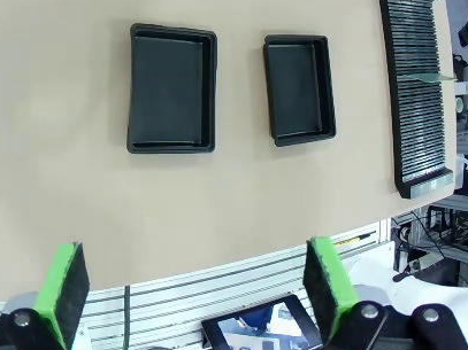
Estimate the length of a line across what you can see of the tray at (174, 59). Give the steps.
Physical size ≈ 13.0 cm
Opposite edges: (131, 88), (213, 90)
Apparent size = sqrt((213 - 131)^2 + (90 - 88)^2) = 82 px
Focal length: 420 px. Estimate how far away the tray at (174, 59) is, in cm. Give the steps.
Depth = focal length * physical size / apparent size = 420 * 13.0 / 82 = 66.6 cm
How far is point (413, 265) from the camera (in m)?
2.07
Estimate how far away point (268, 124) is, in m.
0.71
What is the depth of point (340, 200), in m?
0.79
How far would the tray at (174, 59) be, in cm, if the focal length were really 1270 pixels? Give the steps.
Depth = focal length * physical size / apparent size = 1270 * 13.0 / 82 = 201.3 cm
